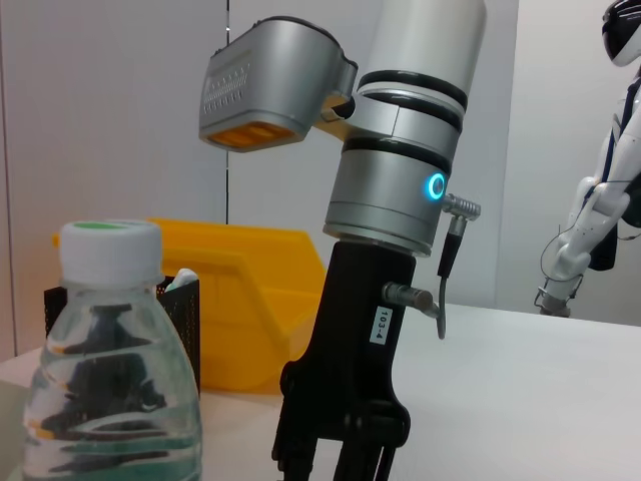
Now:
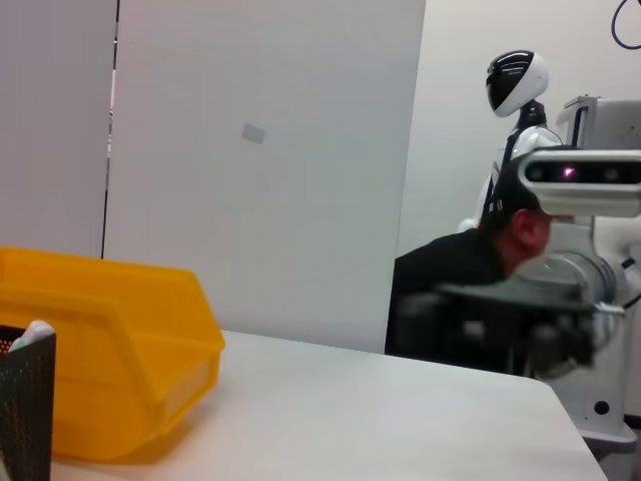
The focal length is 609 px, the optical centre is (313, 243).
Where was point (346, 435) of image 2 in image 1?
[453, 374]
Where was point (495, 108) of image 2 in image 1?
[613, 57]
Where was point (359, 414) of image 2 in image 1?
[466, 358]
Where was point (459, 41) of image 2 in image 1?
out of view
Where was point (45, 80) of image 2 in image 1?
[170, 72]
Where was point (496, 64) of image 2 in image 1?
[612, 10]
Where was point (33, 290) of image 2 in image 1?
[177, 247]
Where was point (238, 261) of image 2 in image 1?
hidden
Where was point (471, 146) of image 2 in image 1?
[589, 100]
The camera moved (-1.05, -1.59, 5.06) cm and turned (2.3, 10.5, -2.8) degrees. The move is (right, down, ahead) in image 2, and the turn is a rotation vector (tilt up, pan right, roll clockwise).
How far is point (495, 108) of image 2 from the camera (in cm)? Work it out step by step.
Same point in image 1: (613, 57)
Lens distortion: small
Without the rotation = (613, 57) rotated by (-2.3, -10.5, 2.8) degrees = (489, 106)
Disparity in x = 489 − 495 = -6 px, too small to triangulate
Estimated depth ≈ 201.6 cm
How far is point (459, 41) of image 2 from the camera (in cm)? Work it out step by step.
Same point in image 1: out of view, so can't triangulate
Estimated depth ≈ 245.2 cm
